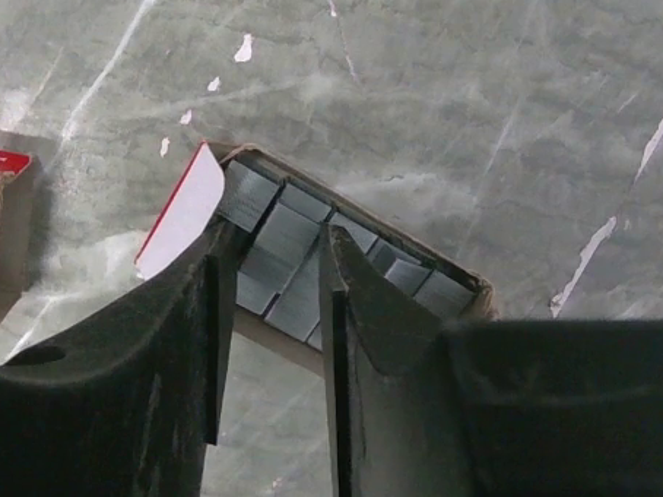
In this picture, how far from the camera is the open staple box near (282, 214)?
roughly 6.0 inches
